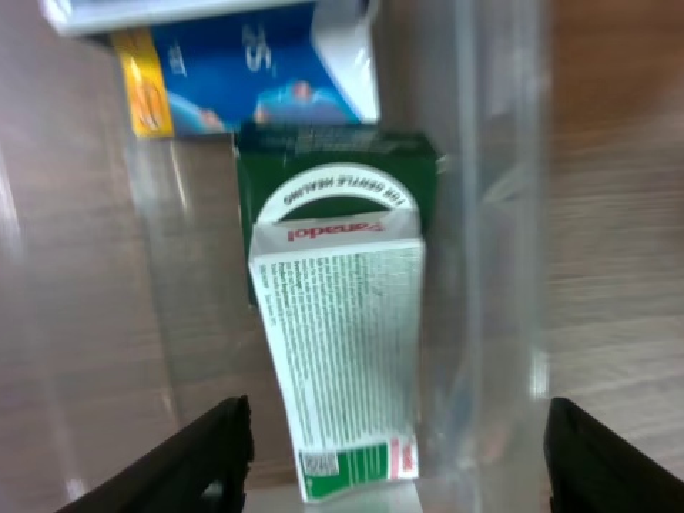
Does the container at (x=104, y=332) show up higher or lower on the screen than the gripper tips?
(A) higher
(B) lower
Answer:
(A)
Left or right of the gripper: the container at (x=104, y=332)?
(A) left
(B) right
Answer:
(A)
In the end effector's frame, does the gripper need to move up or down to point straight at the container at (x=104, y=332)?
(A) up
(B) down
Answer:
(B)
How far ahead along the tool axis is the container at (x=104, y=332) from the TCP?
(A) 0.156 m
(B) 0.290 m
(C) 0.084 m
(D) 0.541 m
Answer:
(C)
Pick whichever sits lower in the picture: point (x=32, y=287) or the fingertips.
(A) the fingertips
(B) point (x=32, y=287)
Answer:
(A)
